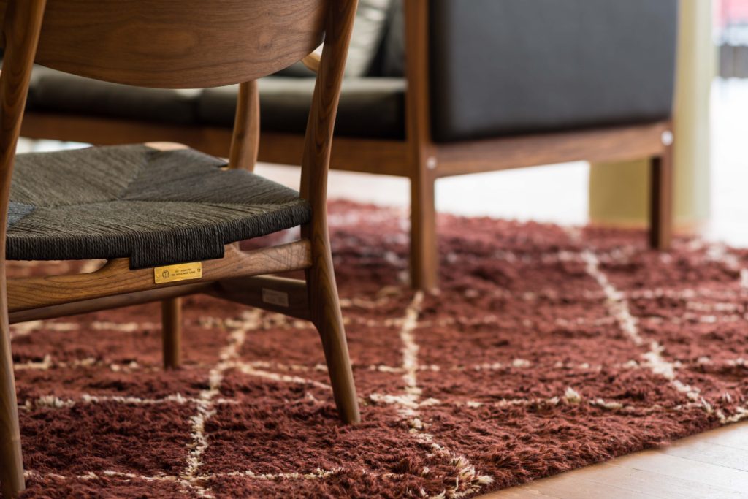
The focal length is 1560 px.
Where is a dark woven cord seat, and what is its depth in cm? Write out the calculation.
Location: (139, 205)
Endpoints: (11, 205), (307, 205)
Apparent span = 307 - 11 = 296 px
True span ≈ 44.4 cm
Distance = focal length · true span / apparent span = 1560 · 44.4 / 296 = 234.0 cm
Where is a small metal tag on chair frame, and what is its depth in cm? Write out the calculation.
Location: (177, 272)
Endpoints: (153, 276), (201, 269)
Apparent span = √((201 - 153)² + (276 - 269)²) = 49 px
True span ≈ 7.1 cm
Distance = focal length · true span / apparent span = 1560 · 7.1 / 49 = 226.0 cm
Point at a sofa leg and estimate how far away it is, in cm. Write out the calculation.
Location: (424, 234)
Endpoints: (424, 176), (426, 289)
Apparent span = √((426 - 424)² + (289 - 176)²) = 113 px
True span ≈ 25.2 cm
Distance = focal length · true span / apparent span = 1560 · 25.2 / 113 = 347.9 cm
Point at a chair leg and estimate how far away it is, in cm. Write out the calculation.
Location: (332, 332)
Endpoints: (315, 242), (350, 423)
Apparent span = √((350 - 315)² + (423 - 242)²) = 184 px
True span ≈ 28.8 cm
Distance = focal length · true span / apparent span = 1560 · 28.8 / 184 = 244.2 cm
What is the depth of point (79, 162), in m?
2.584
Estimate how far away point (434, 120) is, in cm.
340.8
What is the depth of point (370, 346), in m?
2.969
